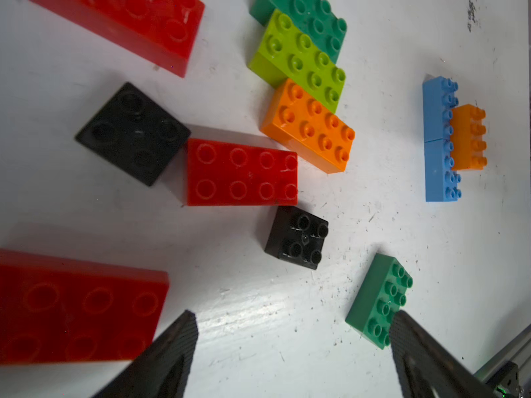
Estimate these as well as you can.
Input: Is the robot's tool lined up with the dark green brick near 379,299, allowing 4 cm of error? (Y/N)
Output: N.
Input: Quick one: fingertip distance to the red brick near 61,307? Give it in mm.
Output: It measures 87 mm.
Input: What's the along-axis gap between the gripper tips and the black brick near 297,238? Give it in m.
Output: 0.05 m.
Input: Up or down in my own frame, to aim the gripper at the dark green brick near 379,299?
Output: It's down in the gripper's frame.
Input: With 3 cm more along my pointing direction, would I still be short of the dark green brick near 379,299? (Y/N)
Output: Y.
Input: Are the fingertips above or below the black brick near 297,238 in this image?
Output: The fingertips appear below the black brick near 297,238 in the image.
